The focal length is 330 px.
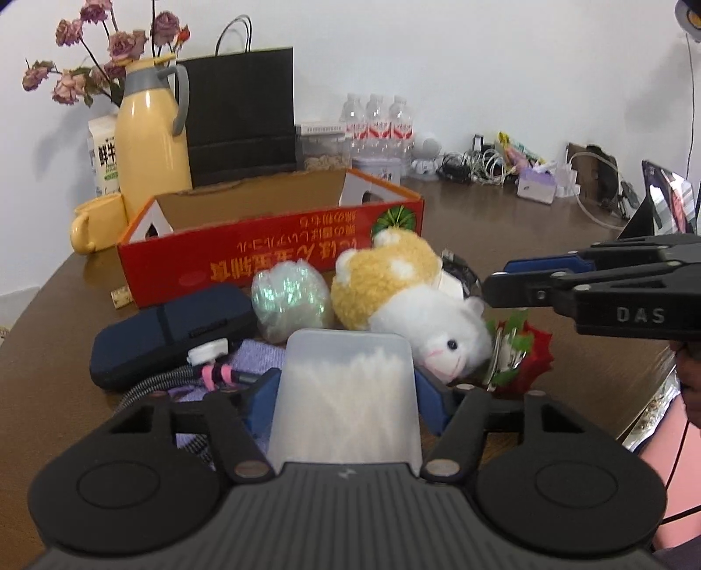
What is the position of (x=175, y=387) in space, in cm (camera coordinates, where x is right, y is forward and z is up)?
(-11.5, 19.0, -6.3)

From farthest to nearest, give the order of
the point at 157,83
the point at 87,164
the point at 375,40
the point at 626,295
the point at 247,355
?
the point at 375,40 → the point at 87,164 → the point at 157,83 → the point at 247,355 → the point at 626,295

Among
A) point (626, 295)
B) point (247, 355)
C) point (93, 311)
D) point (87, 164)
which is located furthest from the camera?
point (87, 164)

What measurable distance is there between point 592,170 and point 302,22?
4.013ft

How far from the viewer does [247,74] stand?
542mm

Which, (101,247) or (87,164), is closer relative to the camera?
(101,247)

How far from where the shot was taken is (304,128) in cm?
59.2

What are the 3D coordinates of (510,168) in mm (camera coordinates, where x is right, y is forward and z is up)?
(490, 852, 375)

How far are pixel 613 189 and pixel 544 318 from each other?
1.316 m

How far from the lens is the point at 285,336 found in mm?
238

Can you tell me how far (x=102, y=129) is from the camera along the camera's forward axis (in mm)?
441

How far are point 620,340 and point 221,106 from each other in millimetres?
757

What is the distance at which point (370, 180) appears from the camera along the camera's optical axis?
0.466 m

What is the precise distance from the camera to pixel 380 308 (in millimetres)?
205

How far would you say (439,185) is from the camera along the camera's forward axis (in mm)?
773

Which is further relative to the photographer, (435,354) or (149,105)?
(149,105)

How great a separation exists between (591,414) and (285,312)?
0.237m

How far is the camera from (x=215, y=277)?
303 millimetres

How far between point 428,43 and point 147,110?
741 millimetres

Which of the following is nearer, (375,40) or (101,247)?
(101,247)

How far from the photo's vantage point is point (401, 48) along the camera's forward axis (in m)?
0.688

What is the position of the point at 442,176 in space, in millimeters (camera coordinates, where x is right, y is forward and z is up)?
(268, 861, 329)

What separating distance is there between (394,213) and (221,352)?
0.233 metres
